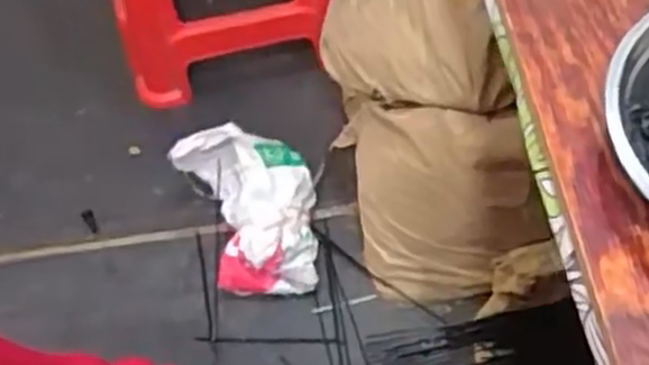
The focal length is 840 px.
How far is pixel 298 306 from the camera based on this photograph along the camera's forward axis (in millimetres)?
1327

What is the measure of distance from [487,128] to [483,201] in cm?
11.4

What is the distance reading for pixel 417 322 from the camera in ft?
4.276

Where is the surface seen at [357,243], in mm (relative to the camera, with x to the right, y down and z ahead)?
(56, 98, 1365)

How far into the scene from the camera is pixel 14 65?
1945 mm

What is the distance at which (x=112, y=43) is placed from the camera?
1855mm

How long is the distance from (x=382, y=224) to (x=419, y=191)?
12.2 cm

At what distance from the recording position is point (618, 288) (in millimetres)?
489

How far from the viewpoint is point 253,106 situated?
1752 mm

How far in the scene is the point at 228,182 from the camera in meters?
1.389

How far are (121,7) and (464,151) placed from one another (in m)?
0.727

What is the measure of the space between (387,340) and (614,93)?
2.718 feet

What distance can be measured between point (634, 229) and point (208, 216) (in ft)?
3.485

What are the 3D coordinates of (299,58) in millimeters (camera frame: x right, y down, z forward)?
(-41, -235, 1661)

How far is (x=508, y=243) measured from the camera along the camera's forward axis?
3.747ft

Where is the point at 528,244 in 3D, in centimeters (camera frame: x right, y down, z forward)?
(27.9, 8.5, 112.7)

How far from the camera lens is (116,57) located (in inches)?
73.35
